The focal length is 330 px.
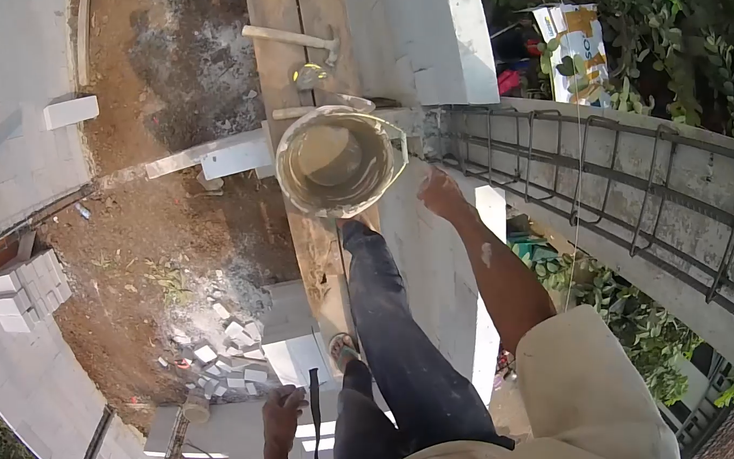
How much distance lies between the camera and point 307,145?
0.943 meters

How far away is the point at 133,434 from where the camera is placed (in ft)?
12.185

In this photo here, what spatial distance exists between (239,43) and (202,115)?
0.683 metres

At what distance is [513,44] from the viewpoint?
7.624 ft

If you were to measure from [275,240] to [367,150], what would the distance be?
204.5 centimetres

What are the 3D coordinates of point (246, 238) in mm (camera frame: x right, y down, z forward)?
(-1032, 75, 2746)

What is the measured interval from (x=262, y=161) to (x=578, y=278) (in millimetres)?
2039

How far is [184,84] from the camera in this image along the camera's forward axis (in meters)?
2.219

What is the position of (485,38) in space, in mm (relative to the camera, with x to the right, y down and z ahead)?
(307, -481, 709)

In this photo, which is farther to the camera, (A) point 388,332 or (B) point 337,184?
(B) point 337,184

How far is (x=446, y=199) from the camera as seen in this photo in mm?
573

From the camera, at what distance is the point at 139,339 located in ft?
9.714

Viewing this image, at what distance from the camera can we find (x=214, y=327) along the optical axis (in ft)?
9.926

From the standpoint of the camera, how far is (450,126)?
108.7 cm

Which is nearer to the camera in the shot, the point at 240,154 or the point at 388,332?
the point at 388,332

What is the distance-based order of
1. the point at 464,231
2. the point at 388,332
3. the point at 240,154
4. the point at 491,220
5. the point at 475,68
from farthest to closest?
1. the point at 240,154
2. the point at 491,220
3. the point at 475,68
4. the point at 388,332
5. the point at 464,231

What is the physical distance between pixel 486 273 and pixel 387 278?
0.285 meters

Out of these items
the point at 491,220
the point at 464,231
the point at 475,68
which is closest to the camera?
the point at 464,231

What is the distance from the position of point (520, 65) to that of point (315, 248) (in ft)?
7.717

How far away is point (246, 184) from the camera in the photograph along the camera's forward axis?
2.608 meters

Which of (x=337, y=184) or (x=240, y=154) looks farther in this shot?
(x=240, y=154)

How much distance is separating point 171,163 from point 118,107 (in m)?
1.250

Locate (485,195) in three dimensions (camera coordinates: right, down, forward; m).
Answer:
(0.323, -0.091, 0.861)
